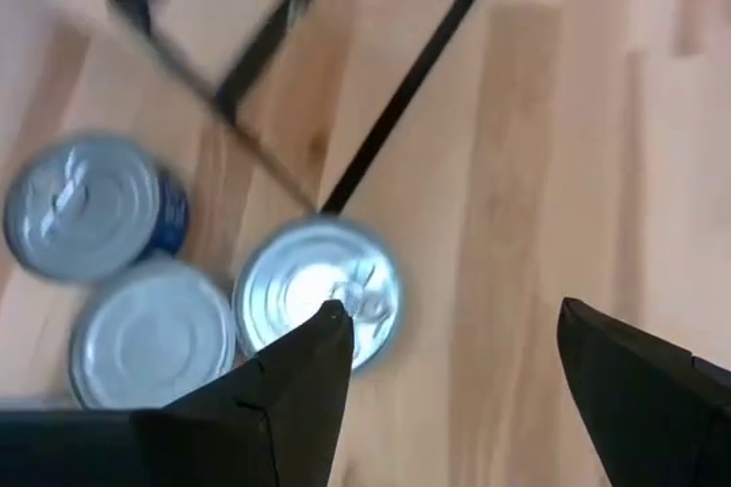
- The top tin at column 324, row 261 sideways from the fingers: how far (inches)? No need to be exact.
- About 2 inches to the left.
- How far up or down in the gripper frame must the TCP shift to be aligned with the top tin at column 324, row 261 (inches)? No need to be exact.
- It's 1 inch down.
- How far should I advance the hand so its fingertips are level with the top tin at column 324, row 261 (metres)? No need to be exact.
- Approximately 0.11 metres.
